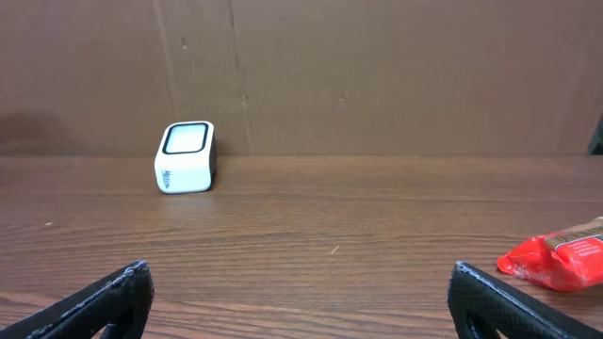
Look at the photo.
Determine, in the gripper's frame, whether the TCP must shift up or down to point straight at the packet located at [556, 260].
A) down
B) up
A
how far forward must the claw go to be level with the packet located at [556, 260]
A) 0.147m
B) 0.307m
A
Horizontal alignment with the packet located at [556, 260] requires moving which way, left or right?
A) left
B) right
B
